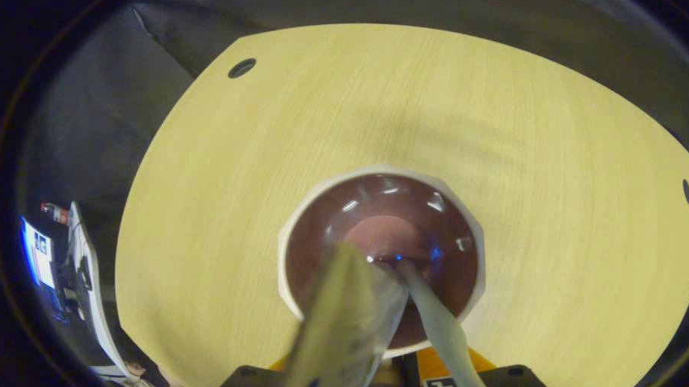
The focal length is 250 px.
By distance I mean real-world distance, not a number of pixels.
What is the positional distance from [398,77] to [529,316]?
30.9cm

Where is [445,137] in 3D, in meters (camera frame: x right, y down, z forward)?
(0.093, -0.062, 0.210)

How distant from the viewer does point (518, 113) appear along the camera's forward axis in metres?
0.200

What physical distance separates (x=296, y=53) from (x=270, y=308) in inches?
14.78

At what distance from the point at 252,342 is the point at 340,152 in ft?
0.756

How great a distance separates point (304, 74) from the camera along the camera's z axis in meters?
0.282

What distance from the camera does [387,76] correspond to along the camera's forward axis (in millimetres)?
251

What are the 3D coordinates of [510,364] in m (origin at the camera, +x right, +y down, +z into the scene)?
(0.139, 0.170, 0.124)

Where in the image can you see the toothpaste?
[334,364]

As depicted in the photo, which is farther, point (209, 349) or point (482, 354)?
point (209, 349)

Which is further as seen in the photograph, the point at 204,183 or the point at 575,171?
the point at 204,183

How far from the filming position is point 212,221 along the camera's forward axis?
0.239m

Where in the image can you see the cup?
(380, 251)

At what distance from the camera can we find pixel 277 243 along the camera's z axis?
21.2cm

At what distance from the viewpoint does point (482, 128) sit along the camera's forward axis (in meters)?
0.205

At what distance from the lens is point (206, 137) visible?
0.286 metres

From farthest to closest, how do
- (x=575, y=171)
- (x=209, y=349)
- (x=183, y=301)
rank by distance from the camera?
(x=183, y=301) > (x=209, y=349) > (x=575, y=171)

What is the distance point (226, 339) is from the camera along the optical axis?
19.2 cm

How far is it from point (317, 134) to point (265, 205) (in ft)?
0.309

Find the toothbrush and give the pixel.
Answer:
(458, 364)
